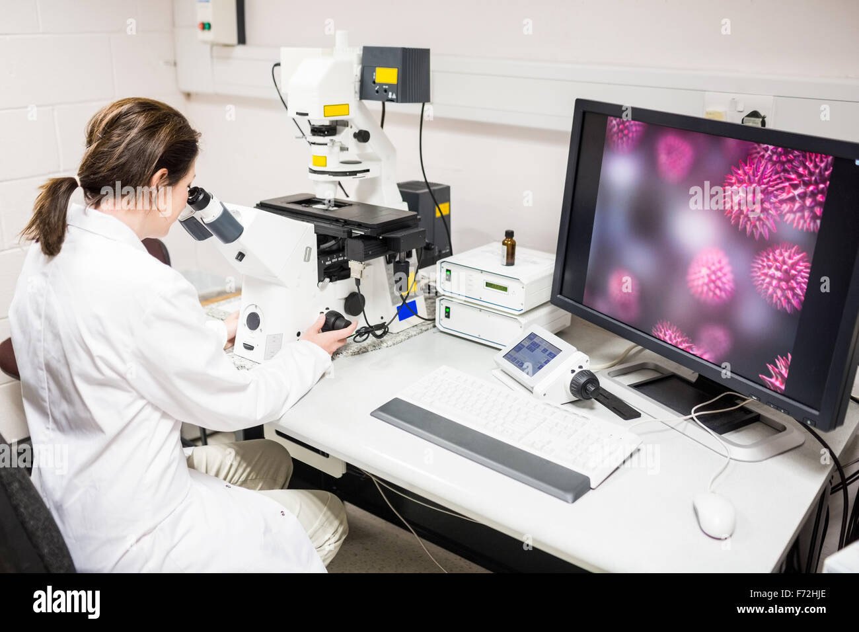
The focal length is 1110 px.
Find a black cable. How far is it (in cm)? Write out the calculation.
Pixel: (424, 176)
Edges: (421, 104), (452, 254)
Apparent span = sqrt((452 - 421)^2 + (254 - 104)^2) = 153 px
Physical span ≈ 34.0 cm
Depth = focal length * physical span / apparent span = 1110 * 34.0 / 153 = 246.7 cm
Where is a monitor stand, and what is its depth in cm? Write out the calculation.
Pixel: (699, 394)
Edges: (600, 371), (790, 449)
Apparent span = sqrt((790 - 600)^2 + (449 - 371)^2) = 205 px
Physical span ≈ 35.4 cm
Depth = focal length * physical span / apparent span = 1110 * 35.4 / 205 = 191.7 cm
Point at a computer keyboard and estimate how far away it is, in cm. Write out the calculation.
Pixel: (512, 431)
Edges: (383, 405), (620, 462)
Apparent span = sqrt((620 - 383)^2 + (462 - 405)^2) = 244 px
Physical span ≈ 39.5 cm
Depth = focal length * physical span / apparent span = 1110 * 39.5 / 244 = 179.7 cm
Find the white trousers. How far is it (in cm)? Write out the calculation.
Pixel: (273, 483)
Edges: (203, 445), (345, 535)
Apparent span = sqrt((345 - 203)^2 + (535 - 445)^2) = 168 px
Physical span ≈ 31.6 cm
Depth = focal length * physical span / apparent span = 1110 * 31.6 / 168 = 208.8 cm
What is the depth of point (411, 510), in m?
2.52
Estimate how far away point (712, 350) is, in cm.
180.9
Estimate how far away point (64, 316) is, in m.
1.67
